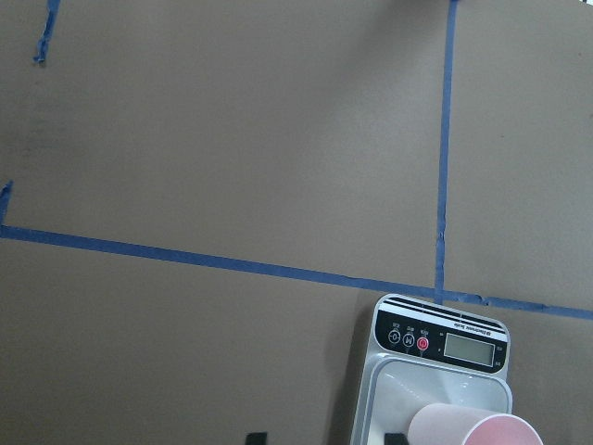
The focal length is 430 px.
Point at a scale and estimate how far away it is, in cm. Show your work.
Location: (431, 352)
Edges: (363, 367), (511, 393)
Span in the image = sqrt((511 - 363)^2 + (393 - 367)^2) = 150 px
Real span ≈ 14.4 cm
Distance from the camera = focal length * real span / span in the image = 430 * 14.4 / 150 = 41.3 cm
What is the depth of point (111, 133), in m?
0.380
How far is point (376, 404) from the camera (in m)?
0.367
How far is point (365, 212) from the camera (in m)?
0.431
